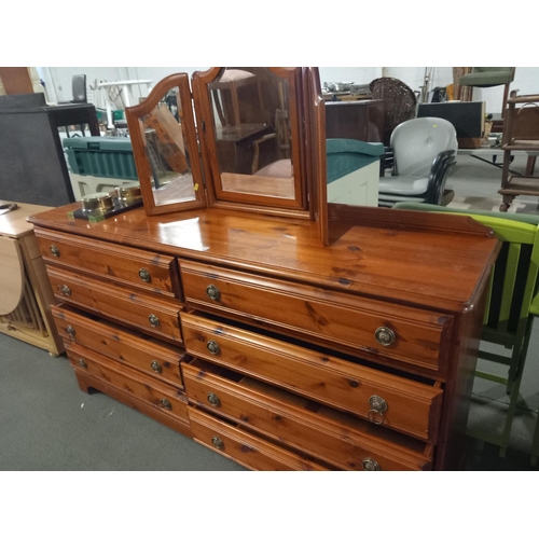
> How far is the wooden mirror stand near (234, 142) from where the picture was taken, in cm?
Roughly 183.1 cm.
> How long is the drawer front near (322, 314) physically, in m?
That's around 0.665 m.
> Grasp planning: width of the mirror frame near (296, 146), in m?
Something like 0.328 m.
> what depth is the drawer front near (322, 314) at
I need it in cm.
I'd estimate 147.1 cm.
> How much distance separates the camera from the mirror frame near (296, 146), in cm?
About 170.9 cm from the camera.
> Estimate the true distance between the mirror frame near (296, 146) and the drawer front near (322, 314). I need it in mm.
It comes to 520 mm.
